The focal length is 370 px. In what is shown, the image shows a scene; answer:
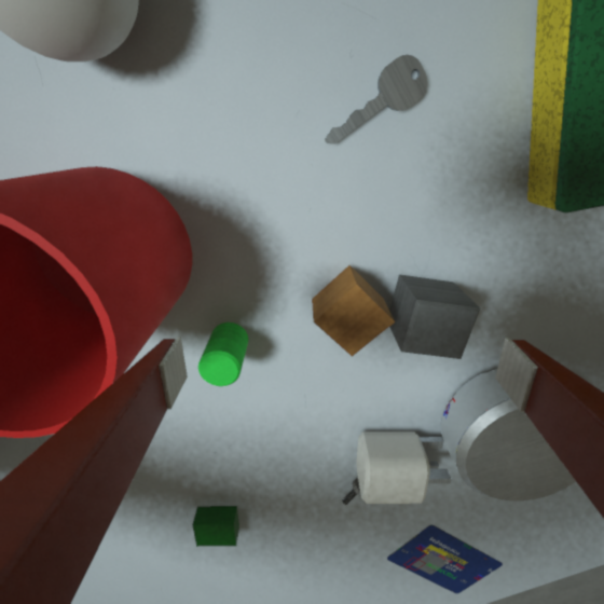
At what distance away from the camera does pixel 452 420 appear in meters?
0.229

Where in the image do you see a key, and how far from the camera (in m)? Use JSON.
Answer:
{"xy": [389, 94], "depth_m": 0.167}

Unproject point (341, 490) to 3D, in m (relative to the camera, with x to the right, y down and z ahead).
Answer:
(0.029, 0.141, 0.278)

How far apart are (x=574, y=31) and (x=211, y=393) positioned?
0.812 feet

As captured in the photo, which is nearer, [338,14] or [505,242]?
[338,14]

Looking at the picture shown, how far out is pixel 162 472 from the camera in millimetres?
269

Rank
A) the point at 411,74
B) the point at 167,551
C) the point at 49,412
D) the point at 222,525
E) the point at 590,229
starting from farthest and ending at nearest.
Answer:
the point at 167,551
the point at 222,525
the point at 590,229
the point at 411,74
the point at 49,412

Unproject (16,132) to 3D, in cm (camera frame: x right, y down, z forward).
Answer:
(-13.5, -8.1, 17.6)

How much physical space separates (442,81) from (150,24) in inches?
5.14

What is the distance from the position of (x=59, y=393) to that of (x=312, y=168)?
5.91 inches

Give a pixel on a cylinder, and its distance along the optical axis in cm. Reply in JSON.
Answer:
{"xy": [223, 355], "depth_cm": 18.8}

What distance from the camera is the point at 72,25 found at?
0.123 meters

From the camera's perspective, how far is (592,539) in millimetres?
303

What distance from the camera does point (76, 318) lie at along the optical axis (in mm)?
201

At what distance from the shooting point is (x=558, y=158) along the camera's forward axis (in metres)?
0.161

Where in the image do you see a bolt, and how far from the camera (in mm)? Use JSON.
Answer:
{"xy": [352, 492], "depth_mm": 269}

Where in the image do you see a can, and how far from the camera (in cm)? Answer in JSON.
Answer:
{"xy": [499, 444], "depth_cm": 21.3}

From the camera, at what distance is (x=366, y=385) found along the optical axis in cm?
23.8

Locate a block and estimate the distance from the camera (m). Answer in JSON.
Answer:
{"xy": [431, 317], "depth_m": 0.176}

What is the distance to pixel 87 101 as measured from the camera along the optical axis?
0.171 m

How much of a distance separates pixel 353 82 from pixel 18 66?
14.9 centimetres

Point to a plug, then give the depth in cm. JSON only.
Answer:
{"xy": [397, 467], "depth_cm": 22.4}
